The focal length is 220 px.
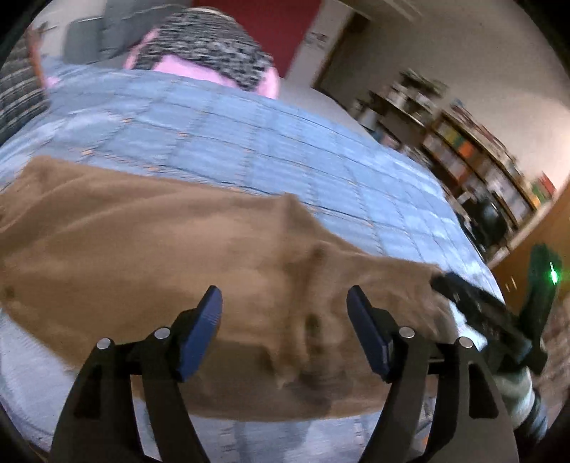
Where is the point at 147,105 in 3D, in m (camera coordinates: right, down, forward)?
(-0.312, -0.297, 0.370)

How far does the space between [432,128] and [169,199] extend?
9.945 feet

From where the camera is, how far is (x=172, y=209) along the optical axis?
8.10 inches

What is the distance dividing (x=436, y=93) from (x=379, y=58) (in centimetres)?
168.1

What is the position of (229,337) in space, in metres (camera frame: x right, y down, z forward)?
(-0.045, 0.087, 0.167)

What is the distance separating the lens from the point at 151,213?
19.4cm

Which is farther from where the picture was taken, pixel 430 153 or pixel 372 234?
pixel 430 153

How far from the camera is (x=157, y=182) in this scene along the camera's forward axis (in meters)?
0.23

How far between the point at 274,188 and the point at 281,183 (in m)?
0.02

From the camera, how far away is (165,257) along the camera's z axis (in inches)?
7.18

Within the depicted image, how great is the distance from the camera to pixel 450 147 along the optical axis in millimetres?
1882

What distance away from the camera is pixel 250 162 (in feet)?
1.26

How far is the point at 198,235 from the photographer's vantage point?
206mm

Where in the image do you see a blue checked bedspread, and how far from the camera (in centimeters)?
(249, 142), 43.4 centimeters

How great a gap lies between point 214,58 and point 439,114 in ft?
8.70

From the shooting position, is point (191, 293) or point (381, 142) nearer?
point (191, 293)

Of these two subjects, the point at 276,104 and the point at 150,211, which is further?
the point at 276,104

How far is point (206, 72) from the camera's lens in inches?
29.05
